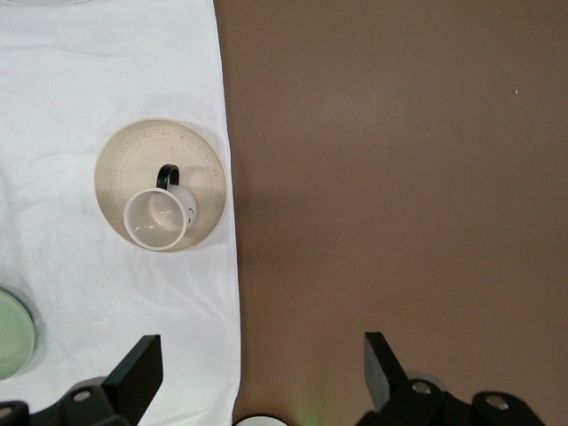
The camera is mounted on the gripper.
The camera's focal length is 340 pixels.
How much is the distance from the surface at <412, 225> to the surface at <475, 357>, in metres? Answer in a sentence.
The distance is about 0.295 meters.

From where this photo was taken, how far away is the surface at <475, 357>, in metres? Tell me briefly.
Roughly 0.656 meters.

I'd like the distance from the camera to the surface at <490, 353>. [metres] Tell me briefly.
Roughly 0.653 meters from the viewpoint.

